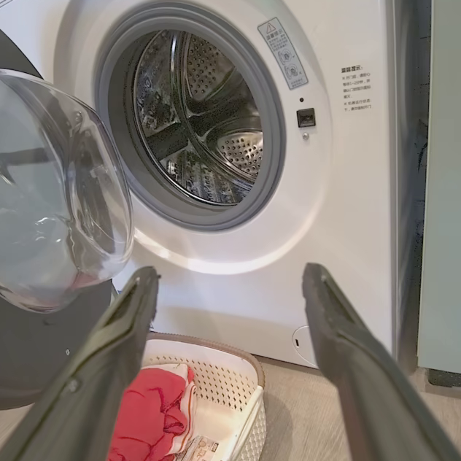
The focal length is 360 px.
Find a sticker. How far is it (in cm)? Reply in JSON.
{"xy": [271, 29], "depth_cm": 40.7}
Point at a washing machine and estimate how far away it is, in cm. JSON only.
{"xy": [235, 60], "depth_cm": 44.1}
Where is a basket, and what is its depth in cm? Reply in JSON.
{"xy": [229, 372], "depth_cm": 59.6}
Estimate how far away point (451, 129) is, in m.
0.370
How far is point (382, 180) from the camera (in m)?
0.424
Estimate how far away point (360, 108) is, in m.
0.392
